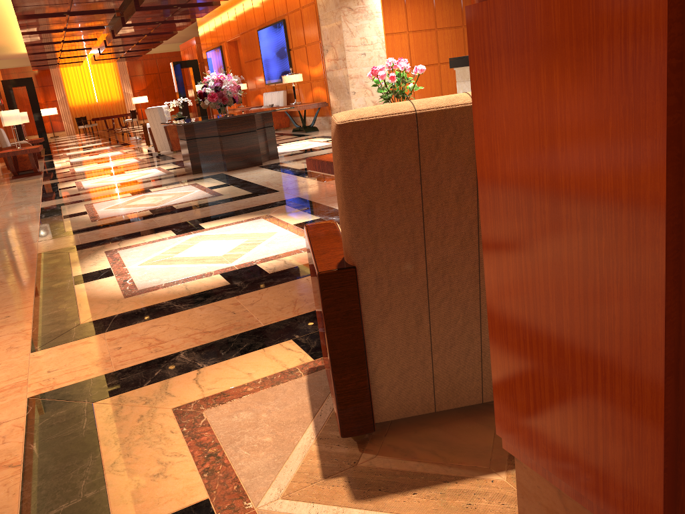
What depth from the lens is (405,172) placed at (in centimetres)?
147

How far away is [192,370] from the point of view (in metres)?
2.36

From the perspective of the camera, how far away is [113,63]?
32383mm

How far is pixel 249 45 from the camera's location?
55.7 feet

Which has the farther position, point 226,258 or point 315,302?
point 226,258

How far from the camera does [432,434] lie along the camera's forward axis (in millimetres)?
1744

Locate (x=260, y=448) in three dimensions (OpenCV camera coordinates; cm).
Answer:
(-25, 65, 179)

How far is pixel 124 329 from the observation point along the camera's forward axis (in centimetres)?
289

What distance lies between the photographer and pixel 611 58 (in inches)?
27.6

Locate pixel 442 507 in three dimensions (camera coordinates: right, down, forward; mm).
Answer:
(245, 672, 1452)

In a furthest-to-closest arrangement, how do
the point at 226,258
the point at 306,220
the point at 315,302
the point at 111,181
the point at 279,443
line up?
the point at 111,181 → the point at 306,220 → the point at 226,258 → the point at 315,302 → the point at 279,443

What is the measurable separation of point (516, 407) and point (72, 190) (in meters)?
8.59

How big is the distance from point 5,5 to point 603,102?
19.5 m

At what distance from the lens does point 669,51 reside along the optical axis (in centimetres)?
64

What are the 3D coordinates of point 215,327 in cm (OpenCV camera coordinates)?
(-59, 44, 277)

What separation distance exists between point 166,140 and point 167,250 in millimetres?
8537

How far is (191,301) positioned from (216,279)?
0.34 m

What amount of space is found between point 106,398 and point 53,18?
47.2ft

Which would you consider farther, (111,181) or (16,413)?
(111,181)

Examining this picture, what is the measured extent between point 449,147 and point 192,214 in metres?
4.40

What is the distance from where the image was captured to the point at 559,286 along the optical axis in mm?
863

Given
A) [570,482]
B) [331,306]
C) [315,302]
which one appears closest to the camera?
[570,482]

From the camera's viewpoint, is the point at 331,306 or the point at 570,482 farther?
the point at 331,306
